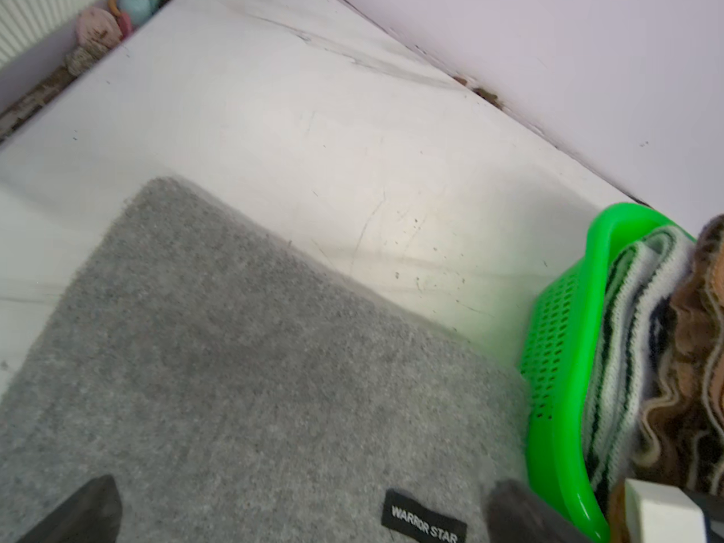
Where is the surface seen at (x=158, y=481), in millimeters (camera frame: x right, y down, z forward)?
(-105, 102, 183)

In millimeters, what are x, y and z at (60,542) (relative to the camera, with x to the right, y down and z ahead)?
(-56, 47, 63)

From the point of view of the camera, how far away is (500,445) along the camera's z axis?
26.2 cm

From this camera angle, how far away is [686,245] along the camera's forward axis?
1.019ft

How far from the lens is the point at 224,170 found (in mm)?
299

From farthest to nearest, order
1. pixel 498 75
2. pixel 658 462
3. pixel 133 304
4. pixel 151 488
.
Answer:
pixel 498 75 → pixel 658 462 → pixel 133 304 → pixel 151 488

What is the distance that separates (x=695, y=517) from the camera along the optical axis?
0.599ft

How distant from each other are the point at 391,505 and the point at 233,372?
116 millimetres

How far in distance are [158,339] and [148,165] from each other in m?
0.135

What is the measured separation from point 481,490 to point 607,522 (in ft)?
0.204

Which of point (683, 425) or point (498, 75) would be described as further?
point (498, 75)

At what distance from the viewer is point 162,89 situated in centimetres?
30.6

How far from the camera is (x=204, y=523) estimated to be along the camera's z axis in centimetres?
18.3

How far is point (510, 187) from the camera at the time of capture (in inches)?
17.63

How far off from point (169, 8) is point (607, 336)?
44.6 cm

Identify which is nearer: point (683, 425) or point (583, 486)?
point (583, 486)

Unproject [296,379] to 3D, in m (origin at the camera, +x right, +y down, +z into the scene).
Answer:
(-0.041, 0.062, 0.231)

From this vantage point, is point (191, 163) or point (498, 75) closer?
point (191, 163)

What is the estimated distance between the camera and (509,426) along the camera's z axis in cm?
27.0

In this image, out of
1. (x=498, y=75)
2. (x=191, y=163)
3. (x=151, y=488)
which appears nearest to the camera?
(x=151, y=488)

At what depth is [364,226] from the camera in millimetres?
335

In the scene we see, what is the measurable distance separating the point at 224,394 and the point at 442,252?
227 millimetres

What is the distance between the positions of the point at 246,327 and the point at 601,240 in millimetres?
261
